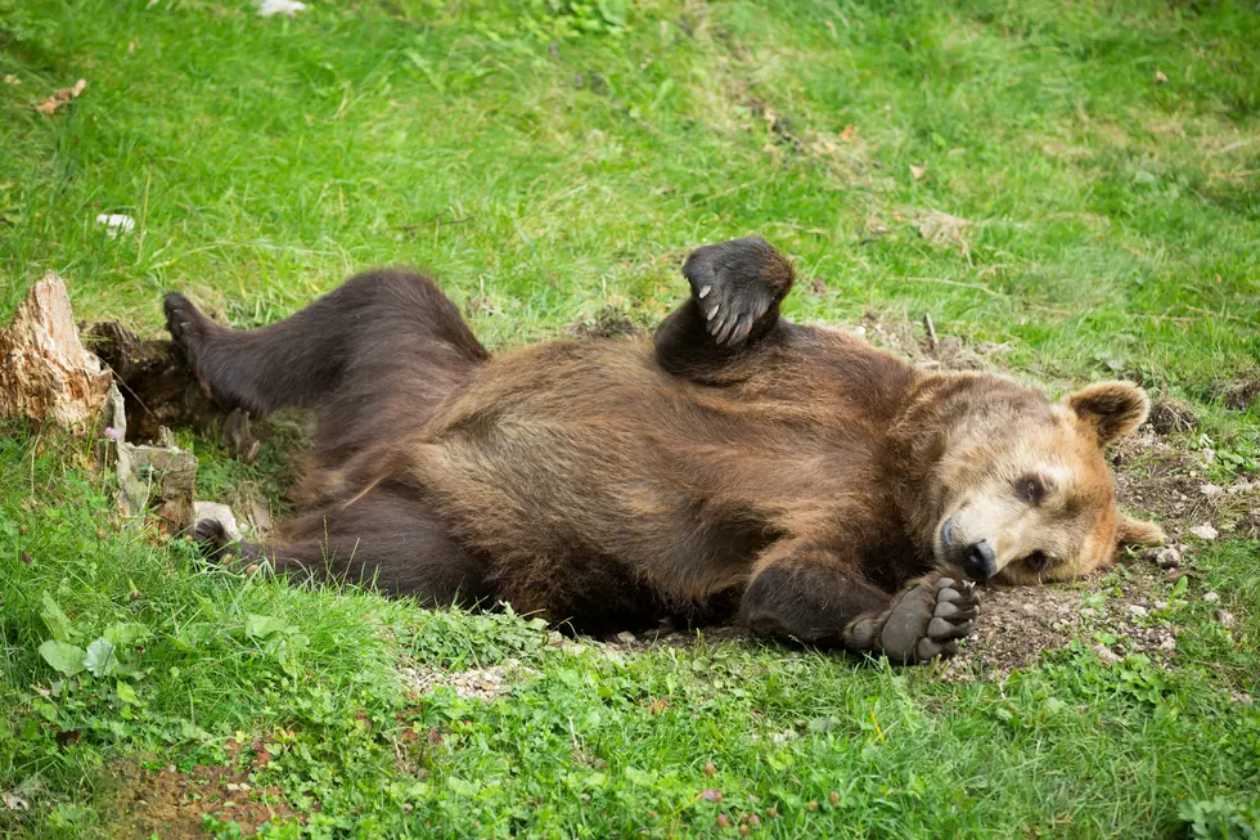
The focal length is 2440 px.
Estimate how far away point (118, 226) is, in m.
13.625
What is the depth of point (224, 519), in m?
11.172
